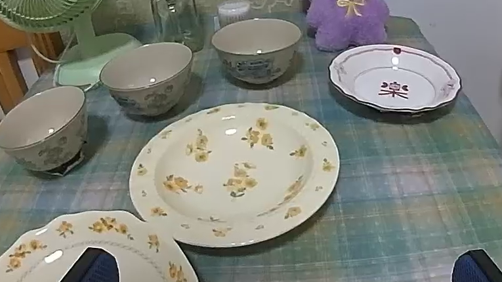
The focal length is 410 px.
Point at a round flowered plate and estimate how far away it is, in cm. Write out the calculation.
Location: (238, 174)
Edge pixels: (132, 199), (337, 151)
Apparent span = sqrt((337 - 132)**2 + (199 - 151)**2) = 211 px
Real span ~ 20.0 cm
Distance = focal length * real span / apparent span = 410 * 20.0 / 211 = 38.9 cm
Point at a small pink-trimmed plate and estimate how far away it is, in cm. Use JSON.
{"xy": [387, 77], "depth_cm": 55.3}
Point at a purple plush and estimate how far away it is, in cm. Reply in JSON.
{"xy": [347, 12], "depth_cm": 60.8}
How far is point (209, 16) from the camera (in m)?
0.755
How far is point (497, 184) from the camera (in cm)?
38.3
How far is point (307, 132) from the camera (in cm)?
41.9
